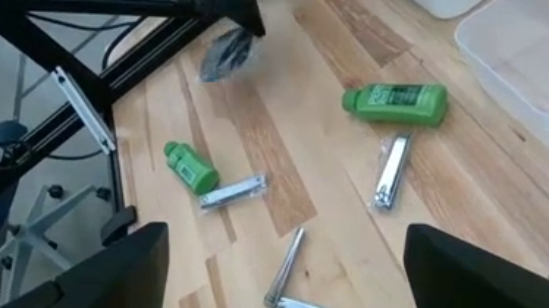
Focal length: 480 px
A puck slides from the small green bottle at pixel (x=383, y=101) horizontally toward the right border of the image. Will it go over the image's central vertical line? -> No
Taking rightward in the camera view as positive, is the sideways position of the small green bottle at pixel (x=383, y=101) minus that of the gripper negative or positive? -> Positive
